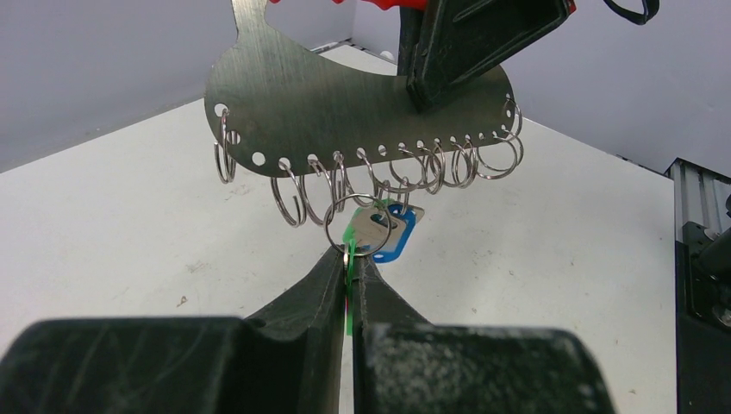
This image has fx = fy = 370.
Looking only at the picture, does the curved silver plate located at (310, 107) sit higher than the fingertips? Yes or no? Yes.
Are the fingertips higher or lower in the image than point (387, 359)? The fingertips are higher in the image.
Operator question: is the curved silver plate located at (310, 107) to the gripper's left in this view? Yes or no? Yes.
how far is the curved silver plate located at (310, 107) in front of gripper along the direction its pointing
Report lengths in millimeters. Close to 25mm.
